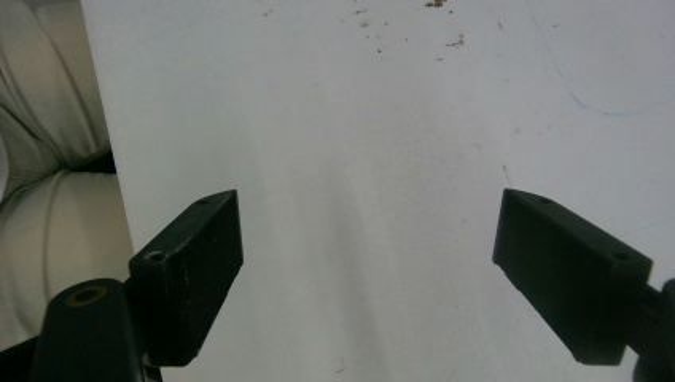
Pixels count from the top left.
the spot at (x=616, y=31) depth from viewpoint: 0.241 metres
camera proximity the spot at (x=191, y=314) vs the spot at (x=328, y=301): The spot at (x=191, y=314)
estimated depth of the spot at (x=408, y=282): 0.211 metres
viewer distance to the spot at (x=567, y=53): 0.238 metres
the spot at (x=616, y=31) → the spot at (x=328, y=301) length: 0.271 metres
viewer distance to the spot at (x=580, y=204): 0.221 metres
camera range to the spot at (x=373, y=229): 0.216 metres
